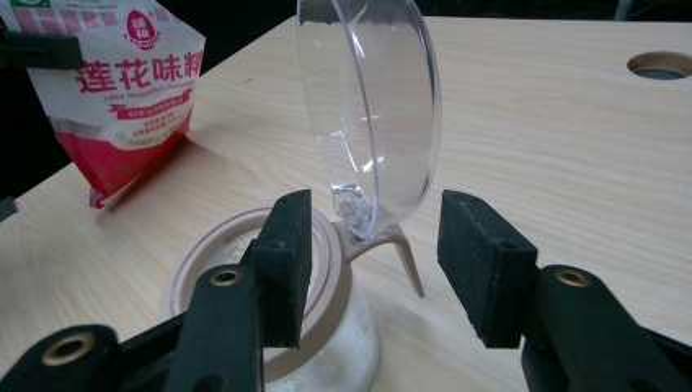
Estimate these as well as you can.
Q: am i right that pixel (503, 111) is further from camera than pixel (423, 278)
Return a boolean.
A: true
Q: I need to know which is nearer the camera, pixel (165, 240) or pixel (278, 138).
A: pixel (165, 240)
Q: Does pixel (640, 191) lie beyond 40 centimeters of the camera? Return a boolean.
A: false
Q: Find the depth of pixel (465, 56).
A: 40.2 centimeters
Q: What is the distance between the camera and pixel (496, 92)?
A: 34.1 centimeters
